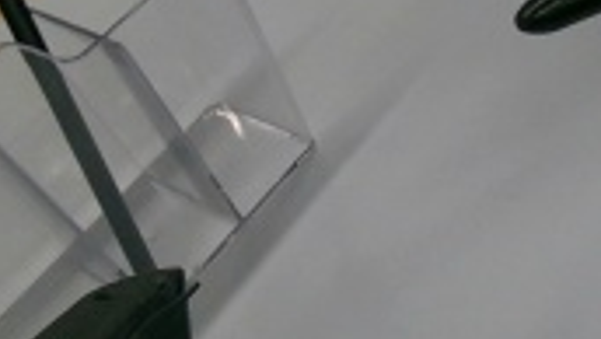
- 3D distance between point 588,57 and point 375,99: 7.9 cm
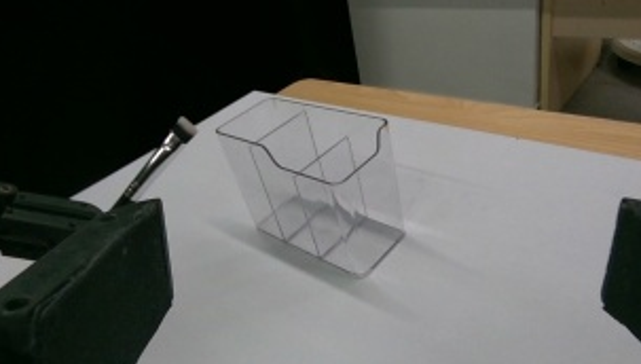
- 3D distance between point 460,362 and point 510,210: 14.3 cm
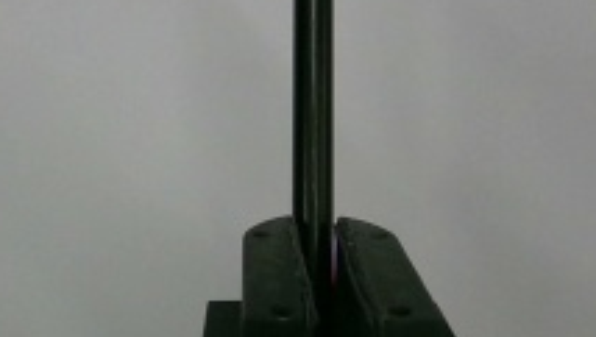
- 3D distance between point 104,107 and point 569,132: 13.2 cm
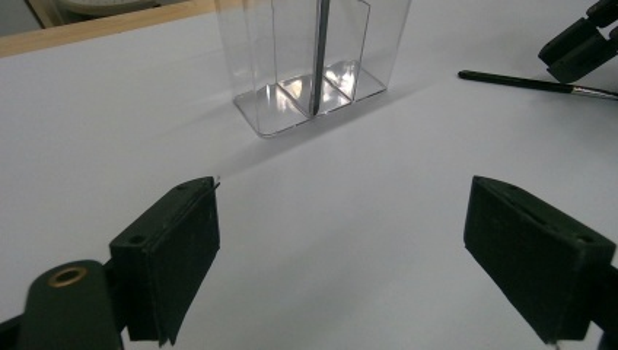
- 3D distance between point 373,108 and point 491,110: 10.2 cm
